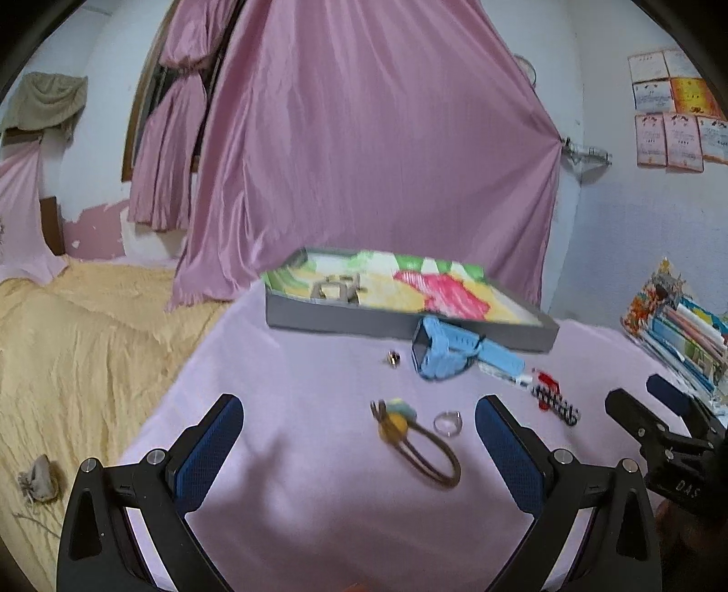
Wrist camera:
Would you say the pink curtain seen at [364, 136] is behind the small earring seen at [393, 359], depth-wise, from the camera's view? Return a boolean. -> True
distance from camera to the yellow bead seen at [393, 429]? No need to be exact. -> ~6in
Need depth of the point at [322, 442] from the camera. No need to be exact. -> ~6in
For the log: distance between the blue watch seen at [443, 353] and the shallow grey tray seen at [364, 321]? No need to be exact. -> ~3in
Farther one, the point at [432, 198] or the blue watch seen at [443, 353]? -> The point at [432, 198]
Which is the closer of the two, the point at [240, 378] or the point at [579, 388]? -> The point at [240, 378]
